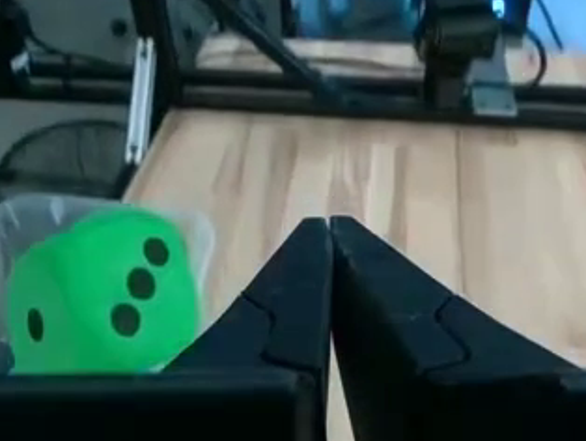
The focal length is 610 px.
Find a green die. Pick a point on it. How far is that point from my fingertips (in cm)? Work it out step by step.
Where the fingertips would meet: pixel (338, 252), depth ~ 10.9 cm
Green die: pixel (103, 303), depth ~ 29.8 cm
Ahead = object depth - fingertip depth = 29.8 - 10.9 = 18.9 cm
Right of the fingertips ~ -9.7 cm
Down from the fingertips ~ 5.7 cm
Total distance = sqrt(ahead**2 + right**2 + down**2) = sqrt(18.9**2 + (-9.7)**2 + 5.7**2) = 22.0 cm
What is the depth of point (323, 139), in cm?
75.3
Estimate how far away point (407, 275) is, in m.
0.081
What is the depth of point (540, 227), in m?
0.622
